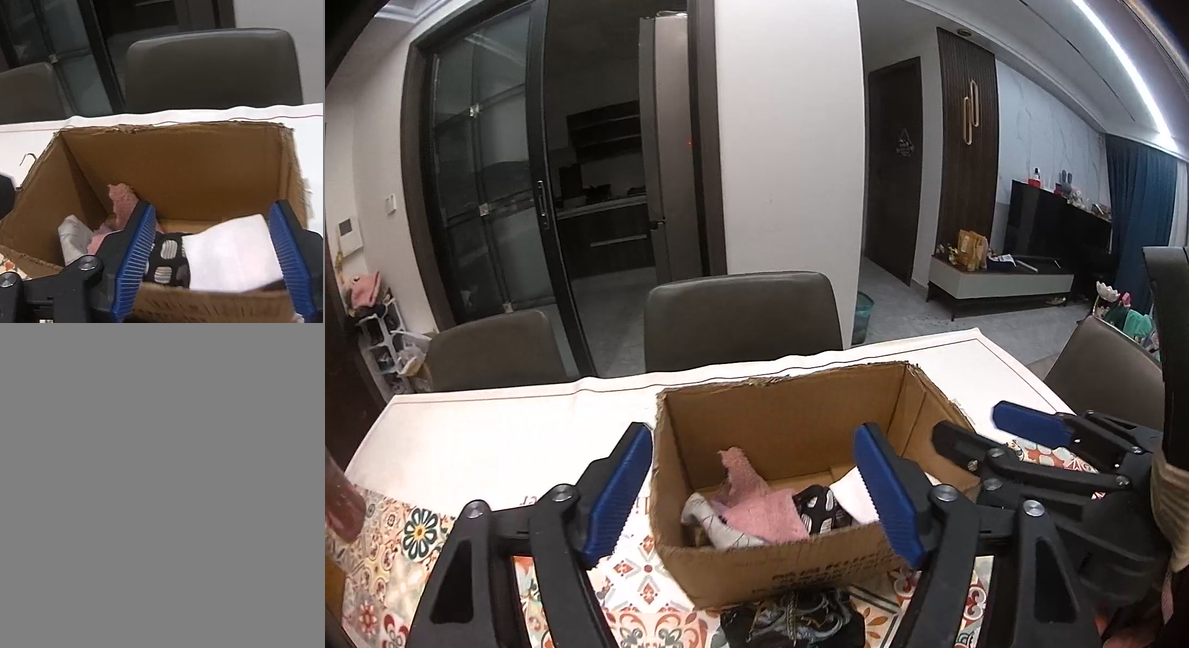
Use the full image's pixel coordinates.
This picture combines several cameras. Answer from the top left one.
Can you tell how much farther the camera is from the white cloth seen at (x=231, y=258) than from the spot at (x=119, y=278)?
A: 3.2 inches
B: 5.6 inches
B
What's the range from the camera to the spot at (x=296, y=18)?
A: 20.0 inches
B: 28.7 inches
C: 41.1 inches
C
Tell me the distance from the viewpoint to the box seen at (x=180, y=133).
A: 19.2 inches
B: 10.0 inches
B
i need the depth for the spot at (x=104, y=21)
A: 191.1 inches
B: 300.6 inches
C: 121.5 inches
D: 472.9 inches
C
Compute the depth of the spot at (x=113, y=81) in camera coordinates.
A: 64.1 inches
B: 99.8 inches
A
